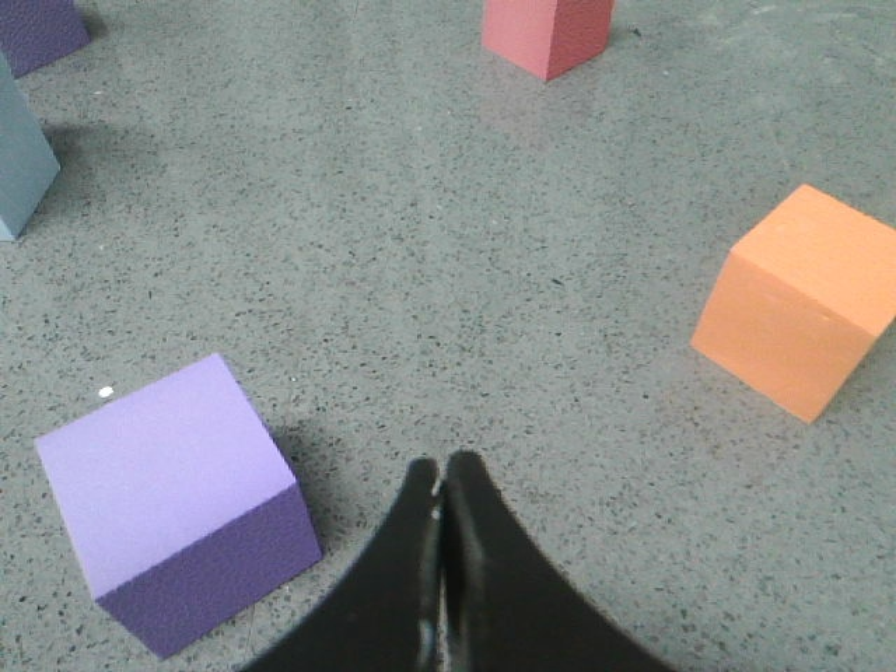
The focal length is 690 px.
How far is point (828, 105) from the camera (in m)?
0.447
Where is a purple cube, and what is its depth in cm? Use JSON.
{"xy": [178, 496], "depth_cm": 20.6}
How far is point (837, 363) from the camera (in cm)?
26.5
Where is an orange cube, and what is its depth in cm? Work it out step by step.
Position in the image: (801, 301)
Endpoints: (746, 383), (859, 213)
Apparent span = √((859 - 746)² + (383 - 213)²) = 204 px
True span ≈ 8.3 cm
Depth = focal length · true span / apparent span = 690 · 8.3 / 204 = 28.1 cm
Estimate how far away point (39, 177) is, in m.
0.375
